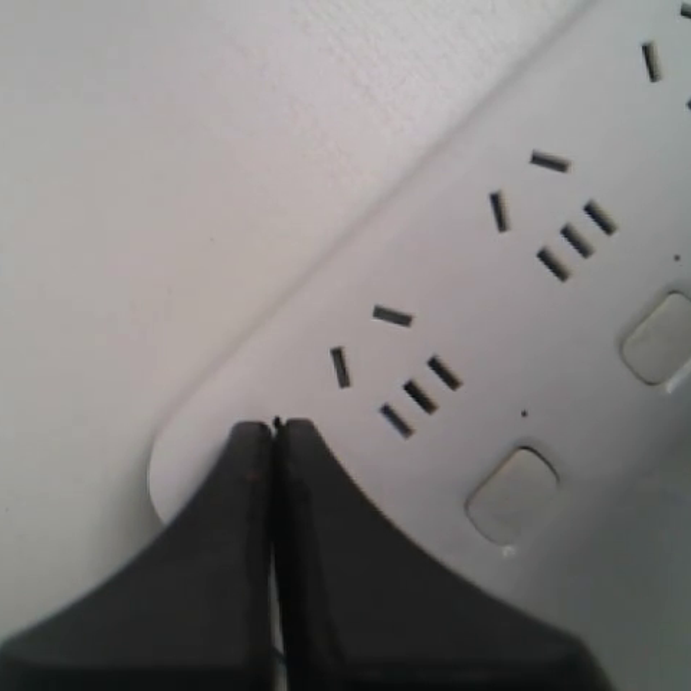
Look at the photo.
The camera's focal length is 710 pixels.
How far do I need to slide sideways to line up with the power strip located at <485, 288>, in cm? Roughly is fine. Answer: right: 4
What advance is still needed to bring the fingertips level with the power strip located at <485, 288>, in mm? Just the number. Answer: 24
